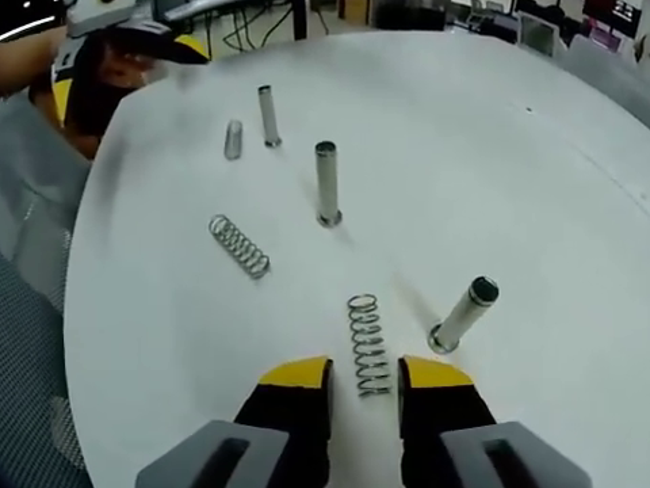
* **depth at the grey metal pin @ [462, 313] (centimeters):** 10.5
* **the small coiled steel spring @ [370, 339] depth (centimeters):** 14.1
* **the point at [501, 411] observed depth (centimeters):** 10.7
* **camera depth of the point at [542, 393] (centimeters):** 10.7
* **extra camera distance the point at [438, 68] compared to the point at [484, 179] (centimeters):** 19.3
